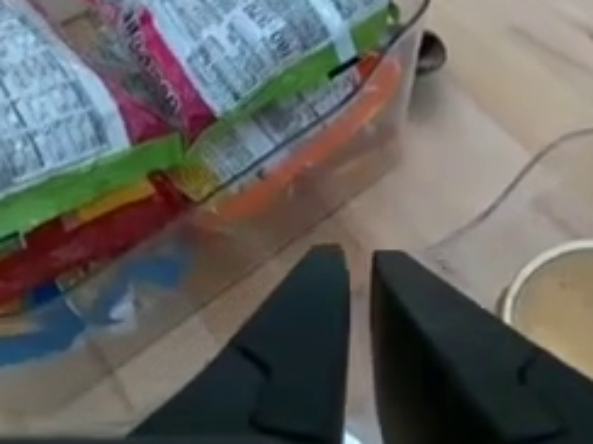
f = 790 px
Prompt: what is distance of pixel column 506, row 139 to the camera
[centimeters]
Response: 39.3 centimeters.

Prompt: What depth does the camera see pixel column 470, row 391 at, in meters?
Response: 0.067 meters.

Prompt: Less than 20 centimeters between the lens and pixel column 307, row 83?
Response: No.

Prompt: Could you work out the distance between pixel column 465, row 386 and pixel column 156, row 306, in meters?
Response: 0.293 meters.

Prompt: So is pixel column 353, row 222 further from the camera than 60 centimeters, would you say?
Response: No.

